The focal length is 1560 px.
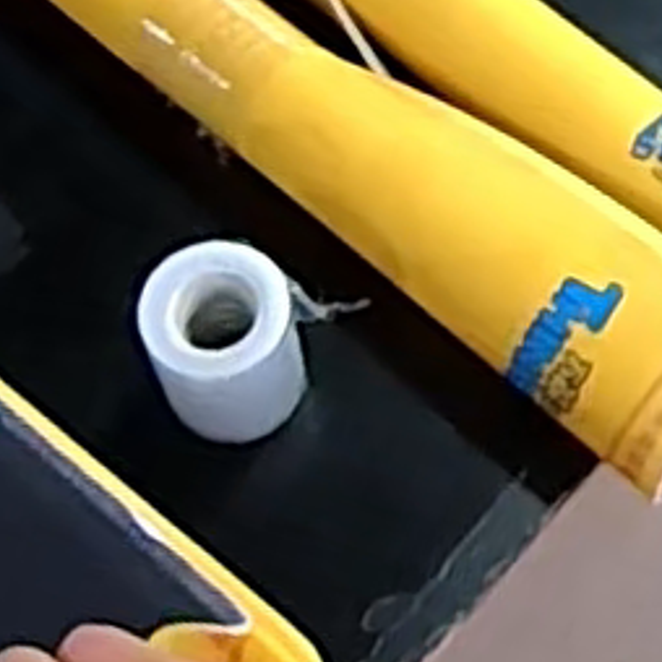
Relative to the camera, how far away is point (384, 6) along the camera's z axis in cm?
66.5

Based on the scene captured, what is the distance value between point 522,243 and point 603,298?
3.8cm

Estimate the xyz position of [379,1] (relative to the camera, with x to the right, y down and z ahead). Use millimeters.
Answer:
(21, -142, 667)

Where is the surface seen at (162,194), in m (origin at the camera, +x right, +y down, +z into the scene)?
(-0.072, -0.059, 0.676)

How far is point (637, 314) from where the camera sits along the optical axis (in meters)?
0.569

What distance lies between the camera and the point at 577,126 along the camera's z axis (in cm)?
61.8

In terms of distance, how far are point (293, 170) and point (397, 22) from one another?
9.3 centimetres

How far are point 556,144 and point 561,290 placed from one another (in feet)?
0.239

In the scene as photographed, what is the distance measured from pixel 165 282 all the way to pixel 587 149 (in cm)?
17.4

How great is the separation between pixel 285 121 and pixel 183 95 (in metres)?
0.056

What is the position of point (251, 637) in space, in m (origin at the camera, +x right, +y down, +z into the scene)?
(-0.027, 0.106, 0.558)

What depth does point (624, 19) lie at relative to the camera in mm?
695

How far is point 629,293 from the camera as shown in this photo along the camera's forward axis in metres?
0.571

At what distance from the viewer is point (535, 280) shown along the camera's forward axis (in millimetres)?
584

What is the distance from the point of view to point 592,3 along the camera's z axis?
0.701m

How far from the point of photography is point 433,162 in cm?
60.4

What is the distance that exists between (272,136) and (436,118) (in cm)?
6.6

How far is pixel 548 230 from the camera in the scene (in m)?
0.587
